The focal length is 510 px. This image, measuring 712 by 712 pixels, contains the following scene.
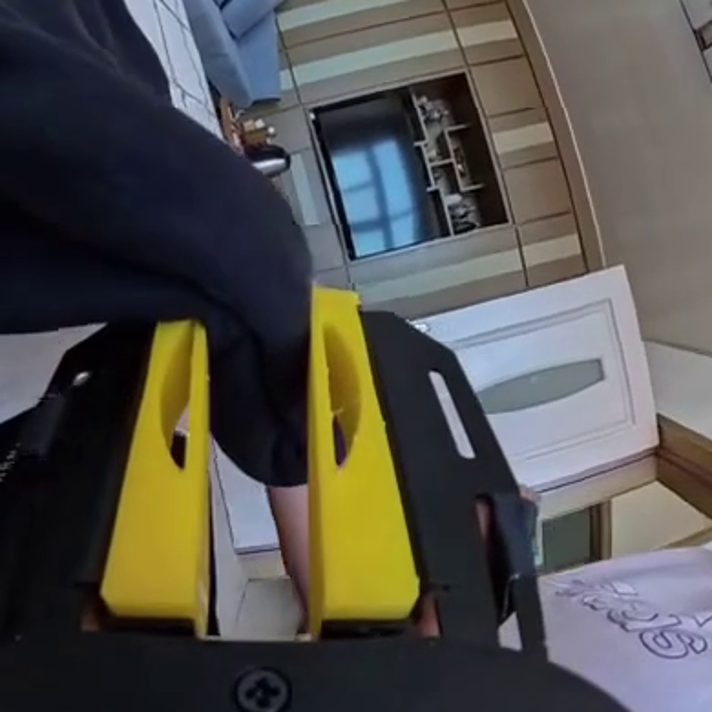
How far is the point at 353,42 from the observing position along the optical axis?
3.682 metres

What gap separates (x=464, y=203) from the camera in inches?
164.21

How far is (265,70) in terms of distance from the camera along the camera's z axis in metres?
3.335

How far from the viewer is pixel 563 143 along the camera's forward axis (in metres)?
3.825

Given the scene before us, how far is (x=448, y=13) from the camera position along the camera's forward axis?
3.657 metres

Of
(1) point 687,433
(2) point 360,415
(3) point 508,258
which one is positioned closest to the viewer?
(2) point 360,415

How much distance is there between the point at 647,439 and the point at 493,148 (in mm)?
2554

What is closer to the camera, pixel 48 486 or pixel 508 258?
pixel 48 486

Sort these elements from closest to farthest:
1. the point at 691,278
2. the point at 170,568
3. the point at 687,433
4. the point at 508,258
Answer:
the point at 170,568 < the point at 687,433 < the point at 691,278 < the point at 508,258

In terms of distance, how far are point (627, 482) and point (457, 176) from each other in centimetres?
278.4

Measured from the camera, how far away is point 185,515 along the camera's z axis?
7.1 centimetres

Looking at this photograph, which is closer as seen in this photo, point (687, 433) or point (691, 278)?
point (687, 433)

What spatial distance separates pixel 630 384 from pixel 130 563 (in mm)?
2652

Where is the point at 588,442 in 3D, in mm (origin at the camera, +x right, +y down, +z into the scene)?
(1126, 423, 2373)

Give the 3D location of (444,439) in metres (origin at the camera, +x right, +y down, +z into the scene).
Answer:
(0.016, 0.015, 0.091)

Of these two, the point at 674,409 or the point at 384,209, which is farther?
the point at 384,209

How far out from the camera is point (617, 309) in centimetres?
230.2

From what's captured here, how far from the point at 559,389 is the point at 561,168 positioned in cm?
237.0

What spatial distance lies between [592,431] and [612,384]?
0.238 meters

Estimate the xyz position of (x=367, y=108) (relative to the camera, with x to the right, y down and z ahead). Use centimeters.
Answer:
(15.9, -199.9, 390.7)

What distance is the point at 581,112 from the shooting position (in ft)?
11.551

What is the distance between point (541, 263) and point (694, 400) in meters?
1.804

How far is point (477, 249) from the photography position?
159.33 inches
